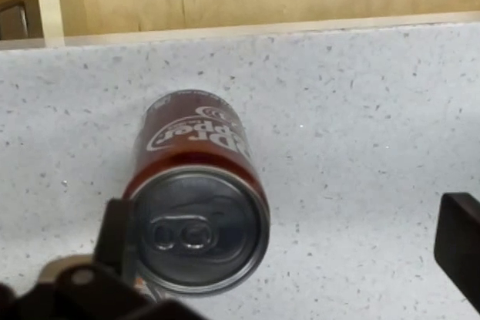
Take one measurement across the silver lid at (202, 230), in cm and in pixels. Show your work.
True span ≈ 4.8 cm
Opposite edges: (199, 166), (205, 294)
Span in the image = √((205 - 199)² + (294 - 166)²) = 128 px
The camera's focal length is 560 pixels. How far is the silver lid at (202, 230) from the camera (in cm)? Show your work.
Depth = focal length · true span / span in the image = 560 · 4.8 / 128 = 21.0 cm
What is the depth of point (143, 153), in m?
0.23
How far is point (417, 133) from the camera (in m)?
0.30
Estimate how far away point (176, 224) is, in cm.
20.1
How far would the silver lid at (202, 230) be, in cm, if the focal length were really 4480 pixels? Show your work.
Depth = focal length · true span / span in the image = 4480 · 4.8 / 128 = 168.0 cm
